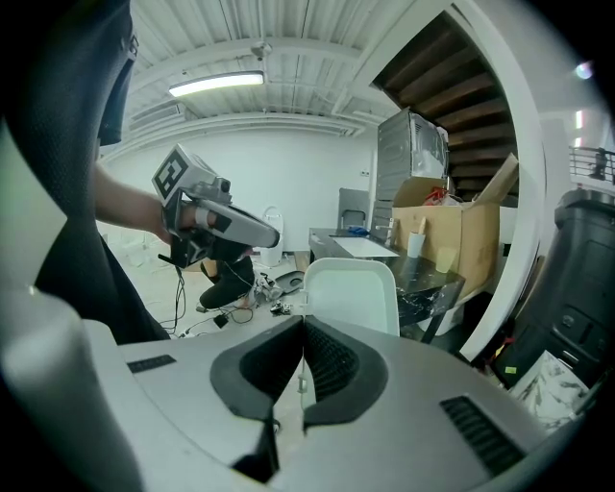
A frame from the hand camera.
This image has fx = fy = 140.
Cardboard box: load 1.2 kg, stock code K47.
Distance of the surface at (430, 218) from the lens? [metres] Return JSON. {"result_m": 0.567}
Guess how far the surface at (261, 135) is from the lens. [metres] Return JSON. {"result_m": 2.335}
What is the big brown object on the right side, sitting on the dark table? It is an open cardboard box.
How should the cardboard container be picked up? Support it from underneath with both hands rather than pulling on its open flaps, so that nothing spills out.
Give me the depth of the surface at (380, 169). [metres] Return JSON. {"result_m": 1.319}
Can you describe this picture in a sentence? A wide-angle view from a gripper shows a bright workshop-like room with a dark table, an open box, cables on the floor, and a person's arm with a handheld device on the left.
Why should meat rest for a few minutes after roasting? Resting lets the juices settle back through the meat, so less is lost when it is cut.
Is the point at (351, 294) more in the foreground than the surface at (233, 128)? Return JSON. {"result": true}
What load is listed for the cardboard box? The listed load for the cardboard box is 1.2 kg.
